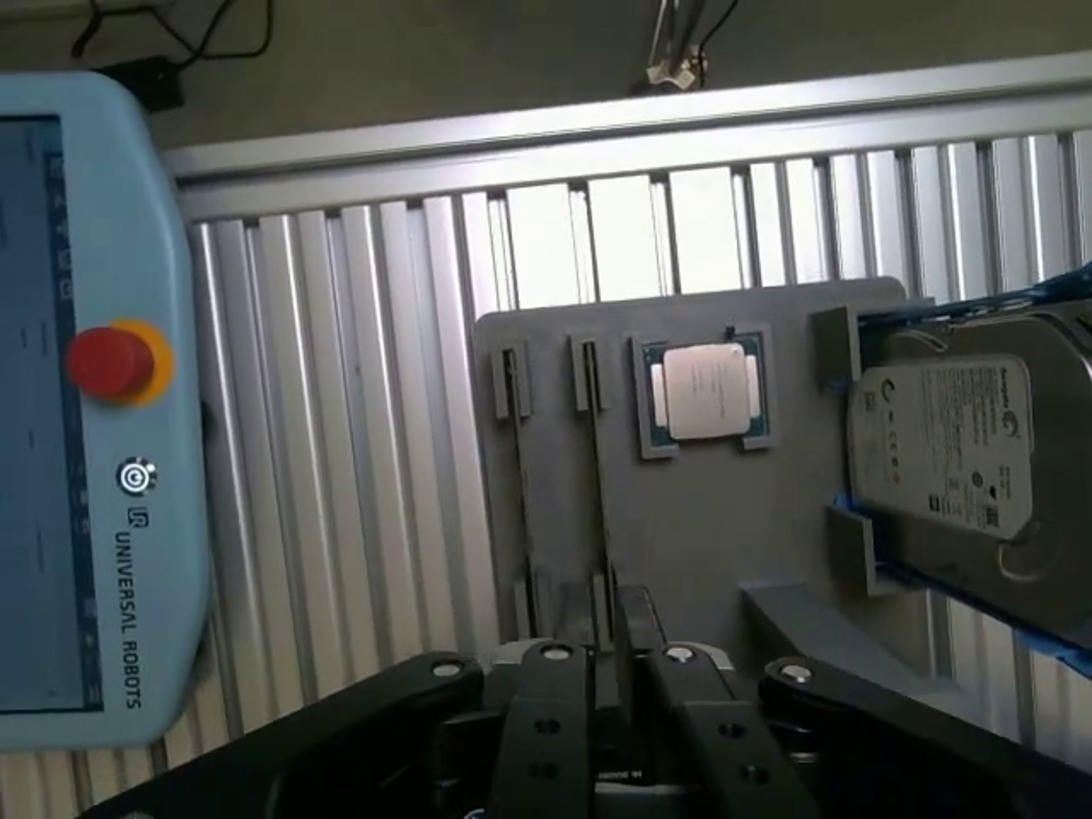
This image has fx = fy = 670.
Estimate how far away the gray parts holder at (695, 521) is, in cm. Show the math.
Real span ≈ 17.4 cm
Opposite edges: (490, 502), (845, 476)
Apparent span = √((845 - 490)² + (502 - 476)²) = 356 px
Depth = focal length × real span / apparent span = 670 × 17.4 / 356 = 32.7 cm
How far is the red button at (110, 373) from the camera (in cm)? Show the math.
Real span ≈ 2.9 cm
Opposite edges: (110, 328), (110, 398)
Apparent span = 398 - 328 = 70 px
Depth = focal length × real span / apparent span = 670 × 2.9 / 70 = 27.8 cm
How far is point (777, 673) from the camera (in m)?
0.103
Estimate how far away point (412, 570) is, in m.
0.337
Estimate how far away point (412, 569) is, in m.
0.337
